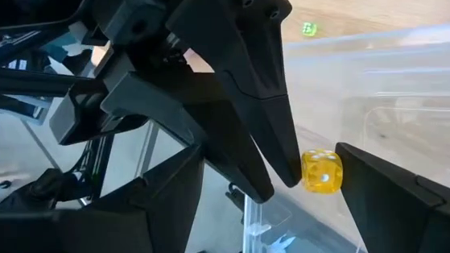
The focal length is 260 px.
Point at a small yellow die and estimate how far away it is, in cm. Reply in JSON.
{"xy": [321, 171], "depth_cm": 10.2}
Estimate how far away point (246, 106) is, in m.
0.101
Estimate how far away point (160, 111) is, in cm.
12.3
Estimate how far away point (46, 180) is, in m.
0.551
